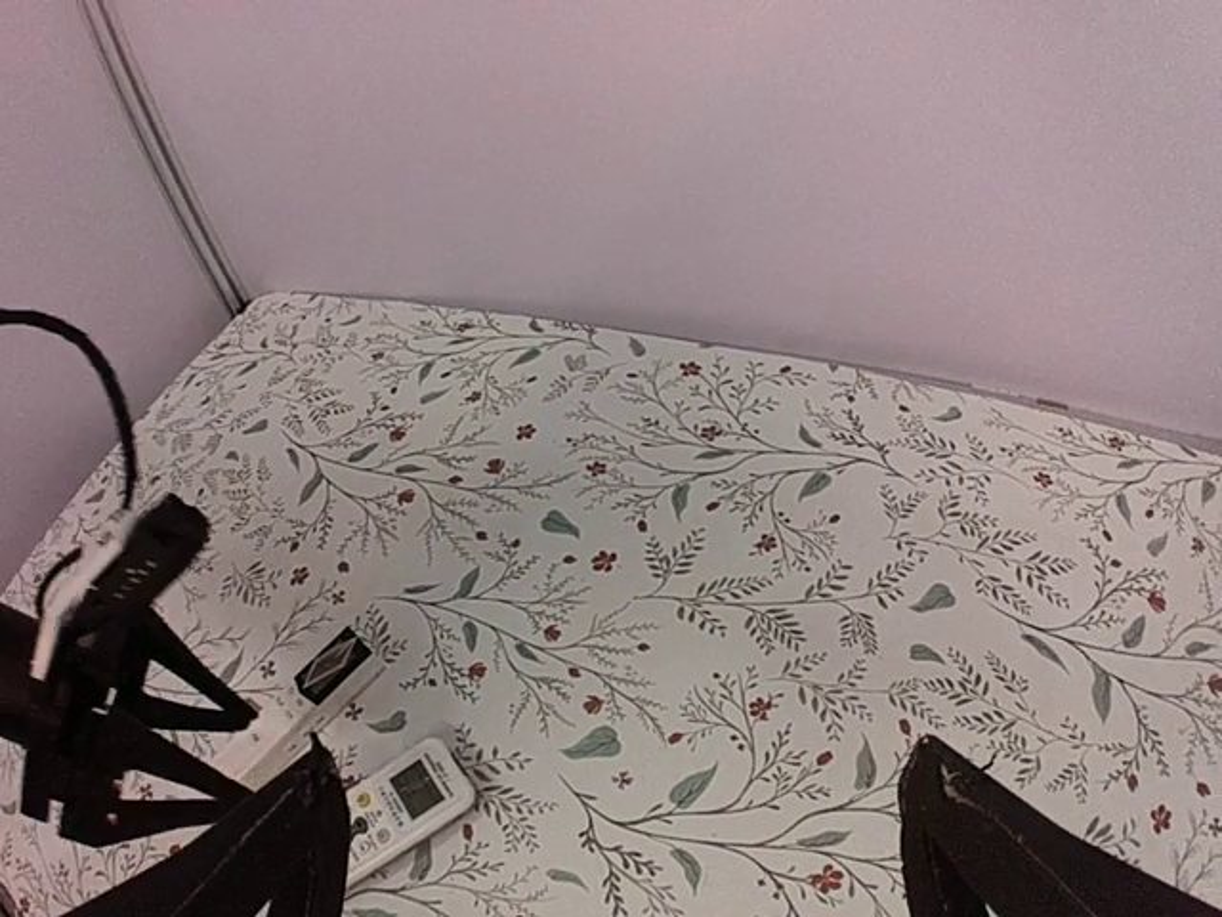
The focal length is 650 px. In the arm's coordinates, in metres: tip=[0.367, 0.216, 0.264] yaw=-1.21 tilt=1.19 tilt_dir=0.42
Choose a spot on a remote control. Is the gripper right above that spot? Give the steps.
Remote control: at (422, 791)
Going straight down, the gripper lands at: (695, 891)
Offset right in the picture ≈ -0.144 m
Offset up in the picture ≈ 0.053 m
Picture right, in the arm's axes = (cos(yaw), sin(yaw)) = (cos(-1.21), sin(-1.21)) = (0.353, -0.936)
Picture up, in the arm's axes = (-sin(yaw), cos(yaw)) = (0.936, 0.353)
Move = offset right × picture right + offset up × picture up = -0.144 × (0.353, -0.936) + 0.053 × (0.936, 0.353) = (-0.001, 0.153) m
Target = tip + move = (0.367, 0.216) + (-0.001, 0.153) = (0.366, 0.369) m
Length of the move = √((-0.001)² + 0.153²) = 0.153 m
Lined up (within 0.02 m)? 0.153 ≥ 0.02, so no
